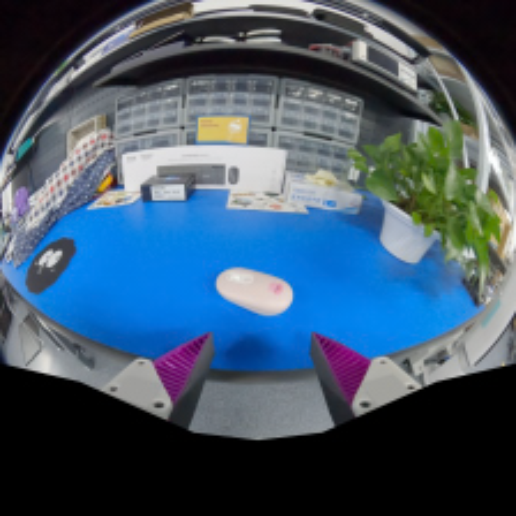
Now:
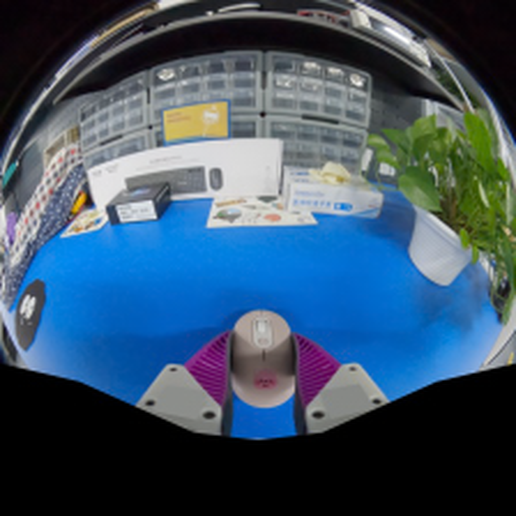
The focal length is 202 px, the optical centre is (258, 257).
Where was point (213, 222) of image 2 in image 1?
[231, 205]
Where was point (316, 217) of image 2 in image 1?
[308, 209]
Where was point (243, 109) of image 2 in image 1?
[258, 123]
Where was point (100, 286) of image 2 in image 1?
[140, 239]
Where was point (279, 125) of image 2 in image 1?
[285, 139]
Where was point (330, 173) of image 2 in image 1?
[321, 178]
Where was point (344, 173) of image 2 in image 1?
[332, 179]
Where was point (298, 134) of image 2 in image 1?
[299, 147]
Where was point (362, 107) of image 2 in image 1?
[353, 127]
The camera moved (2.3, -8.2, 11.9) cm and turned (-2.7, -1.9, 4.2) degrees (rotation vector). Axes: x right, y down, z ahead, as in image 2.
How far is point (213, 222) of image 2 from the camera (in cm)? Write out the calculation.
Same point in image 1: (231, 205)
Lens distortion: small
Corrected for the turn = (231, 205) rotated by (2.7, 1.9, -4.2) degrees = (233, 197)
Parallax in y = 197 - 222 = -25 px
Pixels from centre = 197 - 257 = -60 px
Depth = (focal length * move down - pixels from centre * move ahead) / parallax = (202 * (-8.2) - (-60) * 11.9) / (-25) = (-1656.4 - (-714)) / (-25) = -942.4 / (-25) = 37.7 cm
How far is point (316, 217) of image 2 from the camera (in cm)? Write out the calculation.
Same point in image 1: (308, 209)
Lens distortion: small
Corrected for the turn = (308, 209) rotated by (2.7, 1.9, -4.2) degrees = (312, 194)
Parallax in y = 194 - 217 = -23 px
Pixels from centre = 194 - 257 = -63 px
Depth = (focal length * move down - pixels from centre * move ahead) / parallax = (202 * (-8.2) - (-63) * 11.9) / (-23) = (-1656.4 - (-749.7)) / (-23) = -906.7 / (-23) = 39.4 cm
